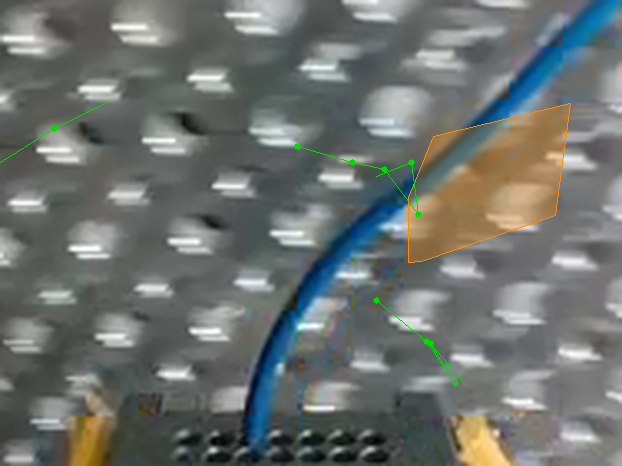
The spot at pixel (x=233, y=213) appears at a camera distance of 0.188 m.
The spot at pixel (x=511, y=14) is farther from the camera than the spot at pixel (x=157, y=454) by 0.052 m.
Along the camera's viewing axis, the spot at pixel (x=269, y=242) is 0.190 m out.
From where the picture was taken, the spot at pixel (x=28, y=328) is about 0.202 m away.
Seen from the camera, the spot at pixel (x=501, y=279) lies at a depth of 0.190 m.
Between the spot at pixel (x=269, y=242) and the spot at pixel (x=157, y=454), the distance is 0.078 m.
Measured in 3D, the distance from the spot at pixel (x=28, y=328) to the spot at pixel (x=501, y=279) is 0.095 m.
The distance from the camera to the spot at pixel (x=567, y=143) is 0.178 m.
